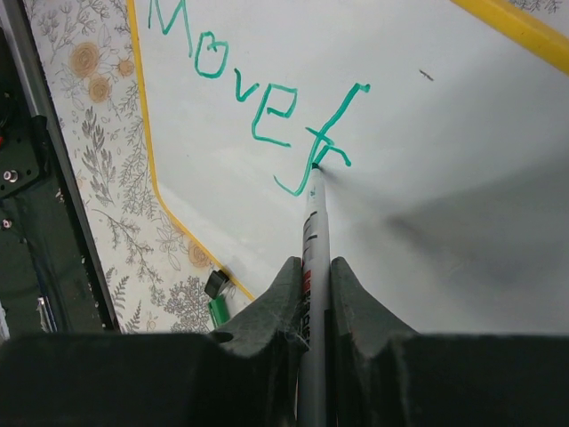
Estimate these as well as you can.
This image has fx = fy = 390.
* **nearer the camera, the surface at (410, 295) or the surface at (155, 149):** the surface at (410, 295)
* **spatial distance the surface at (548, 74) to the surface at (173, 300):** 0.366m
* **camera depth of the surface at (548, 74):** 0.095m
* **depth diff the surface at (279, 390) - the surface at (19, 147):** -0.390m
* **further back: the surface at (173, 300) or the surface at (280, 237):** the surface at (173, 300)
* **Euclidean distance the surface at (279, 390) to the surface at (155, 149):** 0.281m
